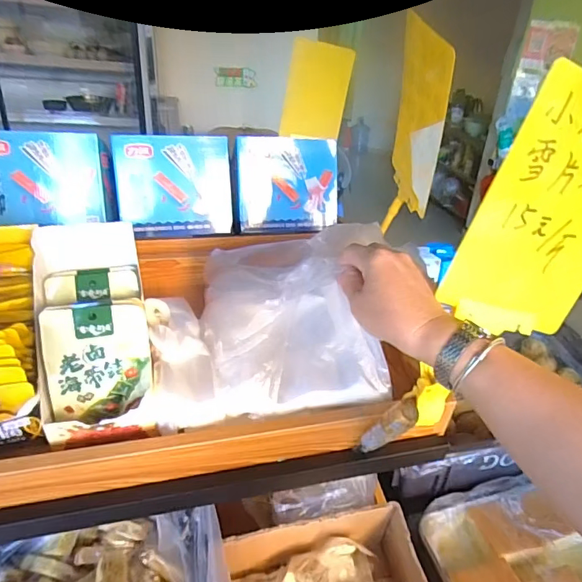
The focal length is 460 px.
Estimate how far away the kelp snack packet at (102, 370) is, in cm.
45.5
